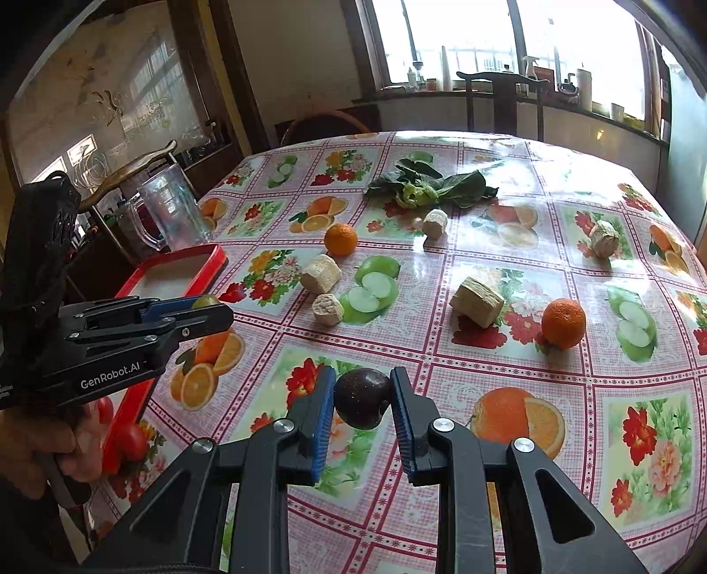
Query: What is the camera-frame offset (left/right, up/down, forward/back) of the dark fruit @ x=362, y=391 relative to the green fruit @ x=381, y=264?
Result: Left by 20 mm, down by 72 mm, back by 157 mm
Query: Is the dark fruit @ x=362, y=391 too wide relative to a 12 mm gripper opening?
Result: Yes
